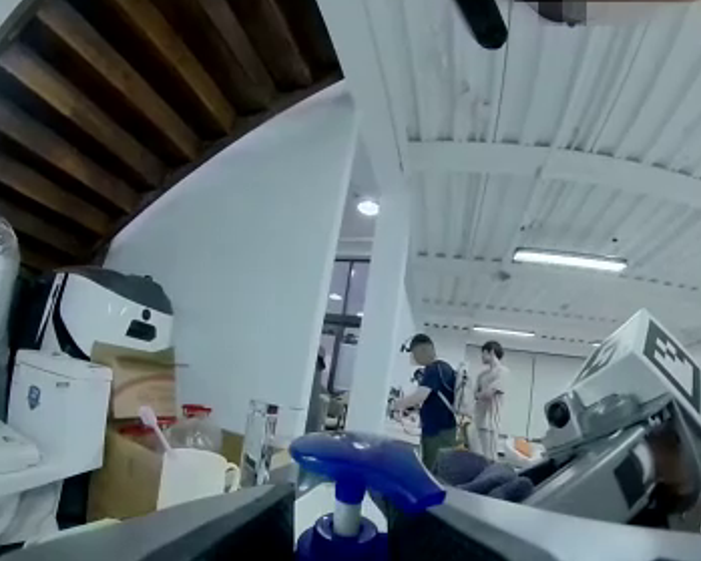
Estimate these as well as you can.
The spot at (286, 242) to the spot at (400, 117), how far? Give it in m. Number only.
=> 1.10
How far back from the lens is the spot at (342, 157)? Give it in m. Number only.
=> 1.63
For this image, is the camera closer to the spot at (95, 278) or not, when compared with the spot at (119, 481)? Answer yes or no.
=> No.
Does the spot at (286, 242) lie beyond 0.72 meters of the camera? Answer yes or no.
=> Yes.
Depth reading at the spot at (211, 381)? Give it in m. Number only.
=> 1.29
Out of the spot at (589, 258) and the spot at (400, 117), which is closer in?
=> spot at (400, 117)
